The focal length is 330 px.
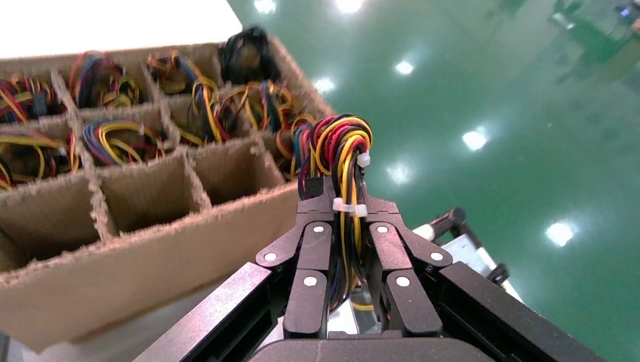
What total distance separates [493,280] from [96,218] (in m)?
0.44

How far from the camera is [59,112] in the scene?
36.5 centimetres

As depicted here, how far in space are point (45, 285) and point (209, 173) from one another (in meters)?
0.19

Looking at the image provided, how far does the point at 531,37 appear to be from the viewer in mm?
3003

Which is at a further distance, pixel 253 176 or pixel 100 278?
pixel 253 176

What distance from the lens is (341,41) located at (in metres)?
2.18

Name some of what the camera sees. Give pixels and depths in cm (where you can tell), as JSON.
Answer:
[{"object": "divided cardboard box", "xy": [151, 256], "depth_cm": 31.2}, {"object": "wires", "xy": [343, 151]}]

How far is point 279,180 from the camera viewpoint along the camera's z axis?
1.259ft

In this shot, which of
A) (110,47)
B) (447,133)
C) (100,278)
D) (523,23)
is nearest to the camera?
(100,278)

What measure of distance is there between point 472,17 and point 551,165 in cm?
158.3

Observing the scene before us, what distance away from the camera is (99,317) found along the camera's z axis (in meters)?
0.34

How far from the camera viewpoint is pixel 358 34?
228.0 cm

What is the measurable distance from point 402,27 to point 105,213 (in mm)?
2619

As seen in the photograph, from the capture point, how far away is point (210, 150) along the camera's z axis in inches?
15.15

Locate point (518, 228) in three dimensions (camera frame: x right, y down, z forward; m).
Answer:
(1.040, 0.231, 1.729)

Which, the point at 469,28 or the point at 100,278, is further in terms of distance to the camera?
the point at 469,28

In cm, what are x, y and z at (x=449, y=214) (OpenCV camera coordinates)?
(20.7, 4.9, 53.4)

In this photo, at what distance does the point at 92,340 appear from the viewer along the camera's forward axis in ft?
1.22
